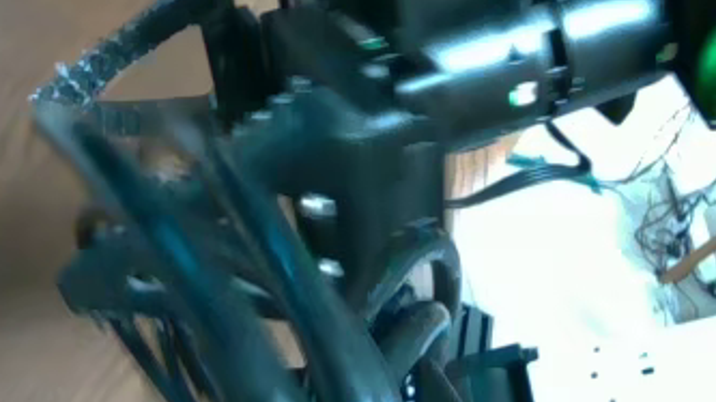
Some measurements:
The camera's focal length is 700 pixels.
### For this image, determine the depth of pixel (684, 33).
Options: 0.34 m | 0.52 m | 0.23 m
0.23 m

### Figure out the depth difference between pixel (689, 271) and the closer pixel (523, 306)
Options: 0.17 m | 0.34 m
0.34 m

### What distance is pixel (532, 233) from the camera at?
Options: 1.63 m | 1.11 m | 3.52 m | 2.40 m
2.40 m

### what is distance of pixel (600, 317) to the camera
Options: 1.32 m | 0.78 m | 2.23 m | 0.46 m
2.23 m

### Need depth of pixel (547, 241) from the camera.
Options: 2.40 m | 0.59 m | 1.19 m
2.40 m

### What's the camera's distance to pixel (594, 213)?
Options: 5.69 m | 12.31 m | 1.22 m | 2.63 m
2.63 m

